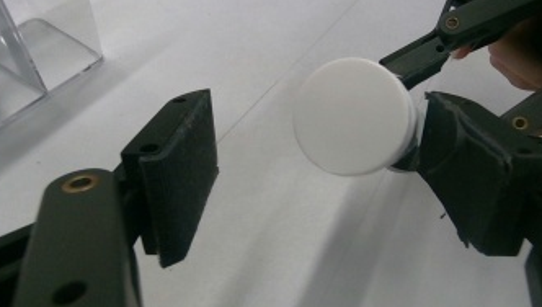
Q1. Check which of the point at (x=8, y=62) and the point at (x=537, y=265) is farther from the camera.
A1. the point at (x=8, y=62)

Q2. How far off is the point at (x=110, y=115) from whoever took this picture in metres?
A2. 0.21 metres

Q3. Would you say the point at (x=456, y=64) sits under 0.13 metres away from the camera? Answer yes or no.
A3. no

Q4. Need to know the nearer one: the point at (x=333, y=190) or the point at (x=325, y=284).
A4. the point at (x=325, y=284)

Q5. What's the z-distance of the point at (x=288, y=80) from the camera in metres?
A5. 0.25 metres

